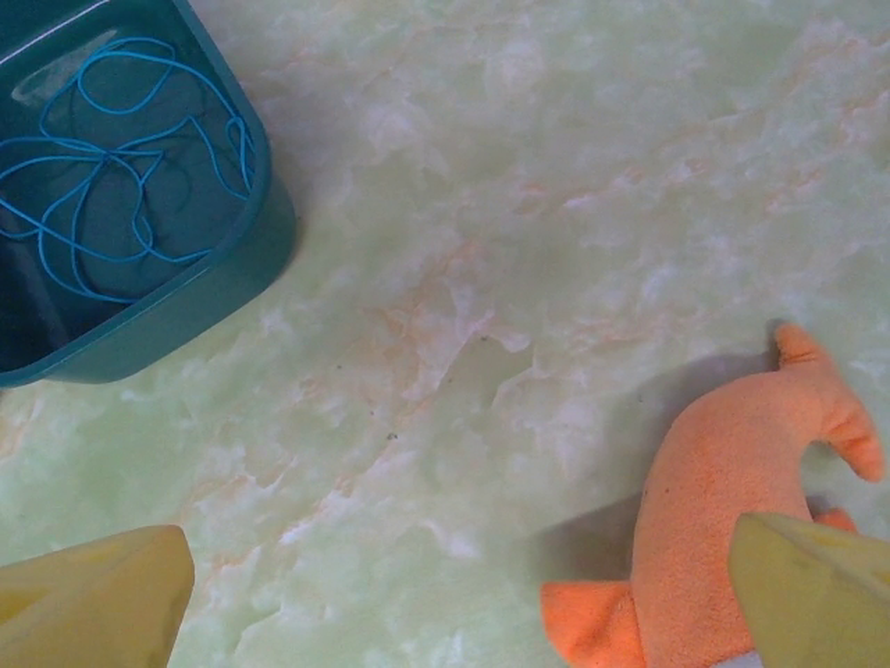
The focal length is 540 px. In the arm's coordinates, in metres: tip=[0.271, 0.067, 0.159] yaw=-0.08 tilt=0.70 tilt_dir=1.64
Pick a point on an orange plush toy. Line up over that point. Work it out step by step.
Orange plush toy: at (723, 501)
Where the gripper would land: (501, 504)
Gap right in the picture ≈ 0.076 m
Gap up in the picture ≈ 0.002 m
Picture right, in the arm's axes = (cos(yaw), sin(yaw)) = (cos(-0.08), sin(-0.08)) = (0.997, -0.080)
Picture up, in the arm's axes = (-sin(yaw), cos(yaw)) = (0.080, 0.997)
Move = gap right × picture right + gap up × picture up = 0.076 × (0.997, -0.080) + 0.002 × (0.080, 0.997) = (0.076, -0.004) m
Target = tip + move = (0.271, 0.067) + (0.076, -0.004) = (0.347, 0.063) m
Distance to move = √(0.076² + (-0.004)²) = 0.076 m
Lined up before moving (within 0.02 m)? 0.076 ≥ 0.02, so no
